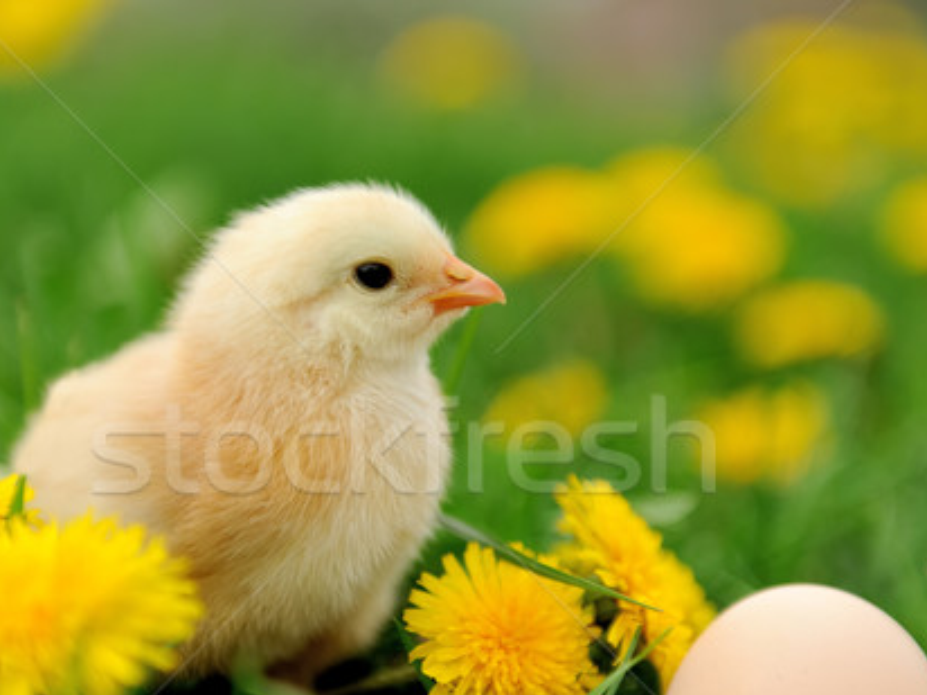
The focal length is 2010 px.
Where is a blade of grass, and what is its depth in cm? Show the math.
Pixel: (536, 563)
Edges: (442, 522), (658, 610)
Size in pixels = sqrt((658 - 442)^2 + (610 - 522)^2) = 233 px
Actual size: about 3.7 cm
Depth = focal length * actual size / size in pixels = 2010 * 3.7 / 233 = 31.9 cm
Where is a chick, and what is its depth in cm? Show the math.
Pixel: (275, 423)
Edges: (181, 671), (383, 190)
Size in pixels = sqrt((383 - 181)^2 + (671 - 190)^2) = 522 px
Actual size: about 8.0 cm
Depth = focal length * actual size / size in pixels = 2010 * 8.0 / 522 = 30.8 cm
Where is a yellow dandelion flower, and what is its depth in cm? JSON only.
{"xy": [46, 617], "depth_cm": 25.8}
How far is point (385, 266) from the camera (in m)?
0.317
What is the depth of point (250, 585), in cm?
29.5
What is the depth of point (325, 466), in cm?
29.8
